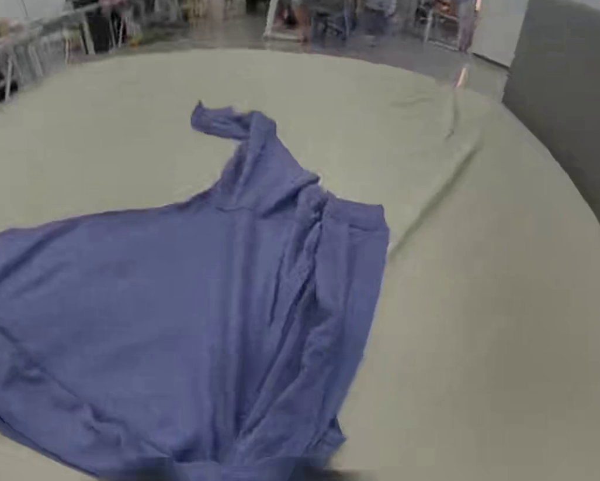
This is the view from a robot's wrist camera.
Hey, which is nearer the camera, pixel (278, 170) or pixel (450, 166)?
Pixel (278, 170).
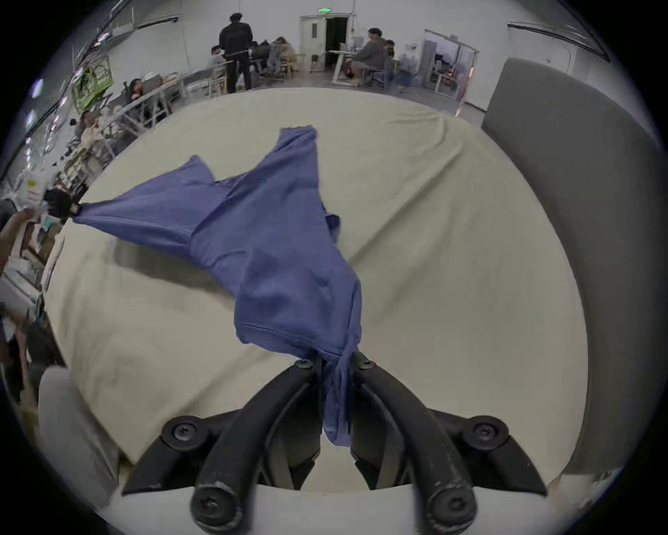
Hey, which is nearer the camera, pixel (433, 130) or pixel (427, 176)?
Pixel (427, 176).
